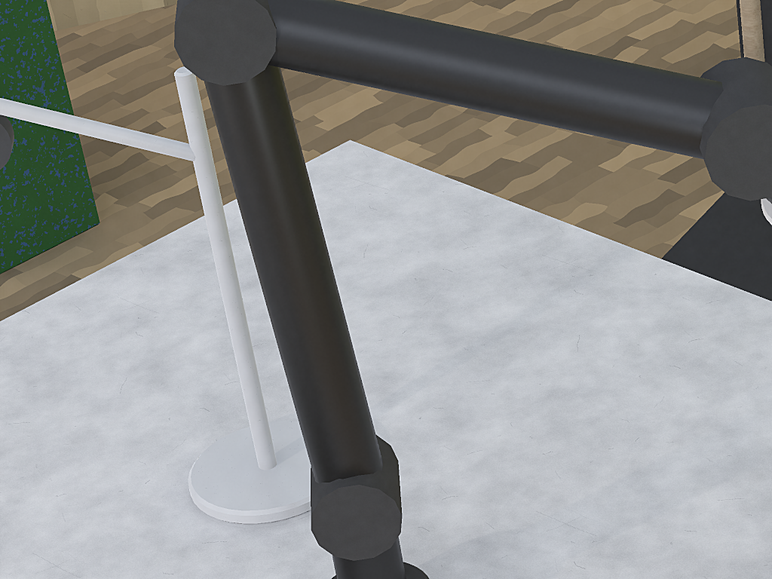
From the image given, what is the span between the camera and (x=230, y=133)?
158.5cm

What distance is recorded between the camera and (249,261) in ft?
7.753

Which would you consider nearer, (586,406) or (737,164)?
(737,164)

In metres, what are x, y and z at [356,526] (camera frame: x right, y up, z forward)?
(-0.022, -0.173, 1.727)

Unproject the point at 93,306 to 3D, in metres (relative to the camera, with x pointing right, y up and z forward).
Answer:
(-0.289, -0.017, 2.332)

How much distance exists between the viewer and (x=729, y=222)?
3036 millimetres

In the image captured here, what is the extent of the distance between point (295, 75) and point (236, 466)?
9.248 feet

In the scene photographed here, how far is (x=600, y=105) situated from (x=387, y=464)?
374mm

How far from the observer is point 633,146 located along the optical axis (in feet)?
14.027

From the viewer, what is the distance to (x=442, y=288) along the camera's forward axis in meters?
2.258

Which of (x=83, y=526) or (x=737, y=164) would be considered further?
(x=83, y=526)

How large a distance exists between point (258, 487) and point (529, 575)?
0.874 ft

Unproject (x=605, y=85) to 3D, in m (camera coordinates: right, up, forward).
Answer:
(0.140, 0.130, 1.506)

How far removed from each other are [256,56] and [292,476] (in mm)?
547

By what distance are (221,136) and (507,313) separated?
2.147 ft

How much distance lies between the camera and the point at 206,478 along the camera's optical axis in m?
2.010

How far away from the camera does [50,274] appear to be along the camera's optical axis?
419.1 cm

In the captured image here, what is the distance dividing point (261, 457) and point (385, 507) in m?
0.301

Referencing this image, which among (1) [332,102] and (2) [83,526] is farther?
(1) [332,102]

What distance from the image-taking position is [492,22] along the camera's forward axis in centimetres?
485.2

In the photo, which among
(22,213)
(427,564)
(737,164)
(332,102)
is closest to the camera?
(737,164)

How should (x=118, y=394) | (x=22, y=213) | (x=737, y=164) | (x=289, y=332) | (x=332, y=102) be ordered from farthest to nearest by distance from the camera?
1. (x=332, y=102)
2. (x=22, y=213)
3. (x=118, y=394)
4. (x=289, y=332)
5. (x=737, y=164)

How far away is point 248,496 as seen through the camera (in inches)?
77.81
